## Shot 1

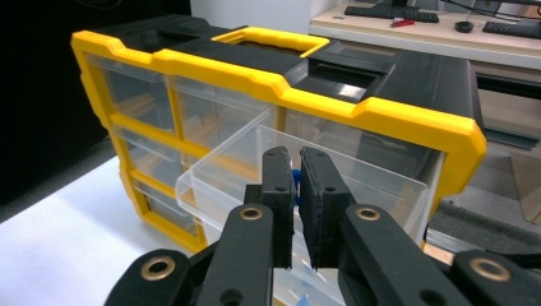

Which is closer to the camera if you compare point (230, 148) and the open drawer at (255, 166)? point (230, 148)
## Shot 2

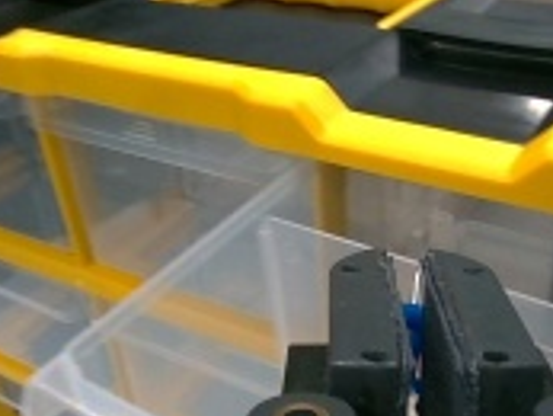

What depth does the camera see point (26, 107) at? 26.0 centimeters
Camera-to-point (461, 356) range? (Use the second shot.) 8.1 centimeters
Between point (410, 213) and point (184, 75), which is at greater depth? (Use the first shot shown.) point (184, 75)
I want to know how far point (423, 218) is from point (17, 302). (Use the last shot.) 24.7 centimeters
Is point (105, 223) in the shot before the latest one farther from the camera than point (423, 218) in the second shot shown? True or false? true
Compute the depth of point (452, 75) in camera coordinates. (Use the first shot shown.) 21.6 centimeters
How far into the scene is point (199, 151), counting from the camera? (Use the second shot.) 21.9 centimeters
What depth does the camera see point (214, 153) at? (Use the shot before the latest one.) 16.6 centimeters
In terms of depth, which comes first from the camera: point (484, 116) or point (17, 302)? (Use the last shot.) point (484, 116)
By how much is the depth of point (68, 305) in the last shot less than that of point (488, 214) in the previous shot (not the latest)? 97.9 centimeters
